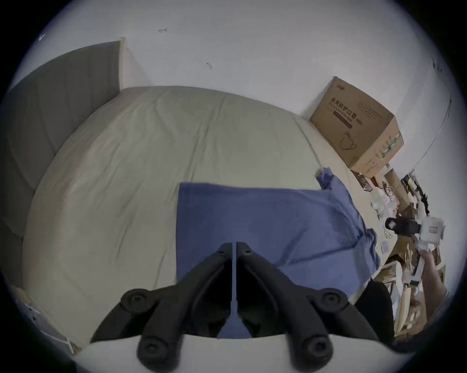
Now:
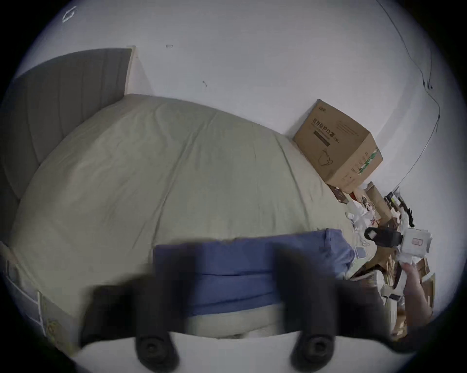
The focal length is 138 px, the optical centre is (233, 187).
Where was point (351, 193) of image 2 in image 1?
[372, 178]
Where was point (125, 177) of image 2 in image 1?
[126, 194]
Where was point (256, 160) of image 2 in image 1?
[281, 149]
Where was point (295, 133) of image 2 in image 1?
[312, 113]
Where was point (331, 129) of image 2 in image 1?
[352, 110]
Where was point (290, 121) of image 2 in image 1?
[306, 101]
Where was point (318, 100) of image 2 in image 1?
[334, 77]
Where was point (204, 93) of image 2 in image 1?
[210, 77]
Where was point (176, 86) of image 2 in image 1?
[177, 72]
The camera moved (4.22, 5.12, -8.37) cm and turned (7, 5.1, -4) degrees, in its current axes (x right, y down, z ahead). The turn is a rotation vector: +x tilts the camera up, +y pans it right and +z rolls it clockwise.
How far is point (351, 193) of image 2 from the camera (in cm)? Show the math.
Match in image 1: (372, 178)
Lens distortion: too large to triangulate
Depth ≈ 104.0 cm
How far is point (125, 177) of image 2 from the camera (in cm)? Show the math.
Match in image 1: (126, 194)
Lens distortion: too large to triangulate
Depth ≈ 28.9 cm
